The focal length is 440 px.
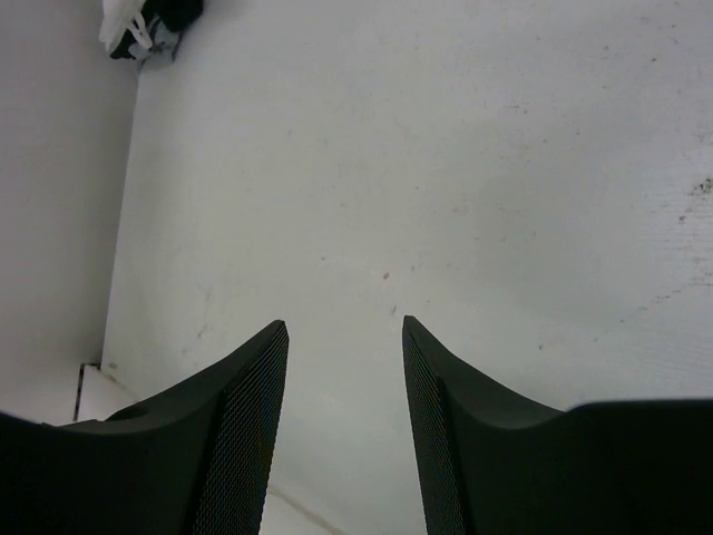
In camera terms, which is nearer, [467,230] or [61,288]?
[467,230]

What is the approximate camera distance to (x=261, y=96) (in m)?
0.46

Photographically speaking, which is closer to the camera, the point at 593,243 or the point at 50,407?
the point at 593,243

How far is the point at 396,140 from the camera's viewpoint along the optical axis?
1.115 ft

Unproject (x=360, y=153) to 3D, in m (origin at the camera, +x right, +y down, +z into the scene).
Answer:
(0.002, -0.098, 0.363)

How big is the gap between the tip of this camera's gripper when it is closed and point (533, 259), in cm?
16.2

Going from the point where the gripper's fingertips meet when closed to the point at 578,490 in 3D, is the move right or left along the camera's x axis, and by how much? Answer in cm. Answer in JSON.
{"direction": "right", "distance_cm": 2.4}

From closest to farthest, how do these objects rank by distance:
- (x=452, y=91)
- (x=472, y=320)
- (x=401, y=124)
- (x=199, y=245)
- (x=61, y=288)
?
(x=472, y=320), (x=452, y=91), (x=401, y=124), (x=199, y=245), (x=61, y=288)

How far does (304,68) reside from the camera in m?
0.42

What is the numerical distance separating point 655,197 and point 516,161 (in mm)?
81

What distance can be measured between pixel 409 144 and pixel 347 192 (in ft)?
0.22

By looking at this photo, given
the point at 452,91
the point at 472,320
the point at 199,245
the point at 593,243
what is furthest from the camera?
the point at 199,245

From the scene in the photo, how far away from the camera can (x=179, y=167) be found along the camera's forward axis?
22.32 inches

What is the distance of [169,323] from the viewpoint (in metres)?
0.55

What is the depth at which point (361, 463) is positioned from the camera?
33.5 centimetres

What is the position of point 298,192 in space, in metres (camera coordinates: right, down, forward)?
(-0.056, -0.074, 0.410)

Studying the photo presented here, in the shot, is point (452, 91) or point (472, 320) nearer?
point (472, 320)

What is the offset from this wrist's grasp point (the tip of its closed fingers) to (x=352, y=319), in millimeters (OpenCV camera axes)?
(0, 19, 204)

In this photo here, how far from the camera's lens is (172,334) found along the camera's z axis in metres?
0.54

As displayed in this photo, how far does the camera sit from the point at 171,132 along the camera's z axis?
1.945 feet

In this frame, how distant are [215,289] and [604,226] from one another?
386 mm

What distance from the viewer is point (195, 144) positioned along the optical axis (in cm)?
54.6

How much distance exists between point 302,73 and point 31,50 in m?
0.48

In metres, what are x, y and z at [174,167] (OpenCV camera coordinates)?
(-0.243, -0.137, 0.576)

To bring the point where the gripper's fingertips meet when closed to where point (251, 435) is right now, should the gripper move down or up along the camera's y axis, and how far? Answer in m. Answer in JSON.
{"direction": "down", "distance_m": 0.019}

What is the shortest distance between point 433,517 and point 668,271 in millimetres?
196

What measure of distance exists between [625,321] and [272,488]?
0.33 metres
